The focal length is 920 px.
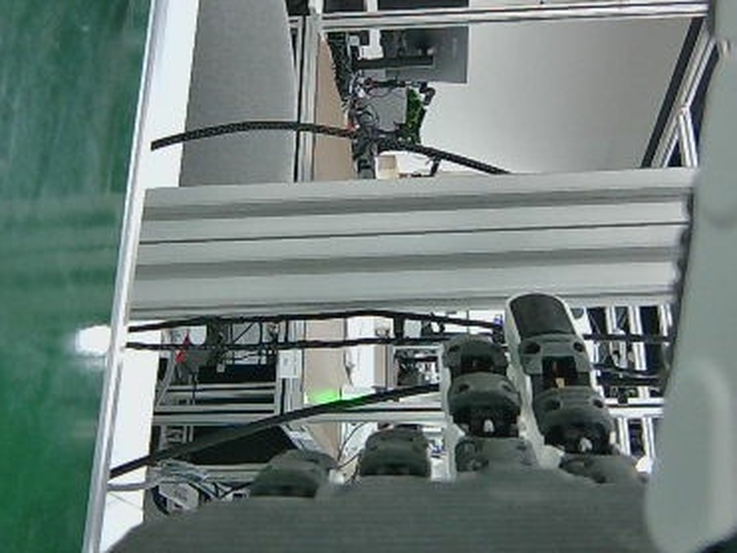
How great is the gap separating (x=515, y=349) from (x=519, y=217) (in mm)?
233

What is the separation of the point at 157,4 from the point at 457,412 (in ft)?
0.671

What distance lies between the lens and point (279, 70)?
153.0 centimetres

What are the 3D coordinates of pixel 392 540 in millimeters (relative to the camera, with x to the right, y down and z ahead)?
(2, 25, 90)

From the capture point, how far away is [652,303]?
1.447 feet

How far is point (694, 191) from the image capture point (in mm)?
74

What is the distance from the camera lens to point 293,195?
455 mm

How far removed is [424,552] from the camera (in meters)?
0.088

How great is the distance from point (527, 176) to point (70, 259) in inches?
10.30

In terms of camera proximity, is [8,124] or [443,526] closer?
[443,526]

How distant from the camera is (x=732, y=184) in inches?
2.76

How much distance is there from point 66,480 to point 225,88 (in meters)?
1.287

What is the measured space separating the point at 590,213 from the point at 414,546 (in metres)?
0.369

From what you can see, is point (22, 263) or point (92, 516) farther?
point (92, 516)

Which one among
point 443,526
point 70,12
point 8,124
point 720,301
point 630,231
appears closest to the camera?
point 720,301

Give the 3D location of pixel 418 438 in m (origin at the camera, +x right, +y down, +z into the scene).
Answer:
(0.010, 0.033, 0.193)

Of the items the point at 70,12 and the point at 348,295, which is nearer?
the point at 70,12

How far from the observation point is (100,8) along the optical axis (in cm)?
27.3

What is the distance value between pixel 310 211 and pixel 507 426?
268 millimetres

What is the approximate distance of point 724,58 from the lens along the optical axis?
72 millimetres

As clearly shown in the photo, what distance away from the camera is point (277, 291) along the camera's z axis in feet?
1.469

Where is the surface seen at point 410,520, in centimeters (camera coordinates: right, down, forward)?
(0.4, 2.4, 9.4)

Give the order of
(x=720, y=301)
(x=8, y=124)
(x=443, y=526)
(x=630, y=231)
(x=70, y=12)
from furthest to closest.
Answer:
(x=630, y=231) > (x=70, y=12) > (x=8, y=124) > (x=443, y=526) > (x=720, y=301)
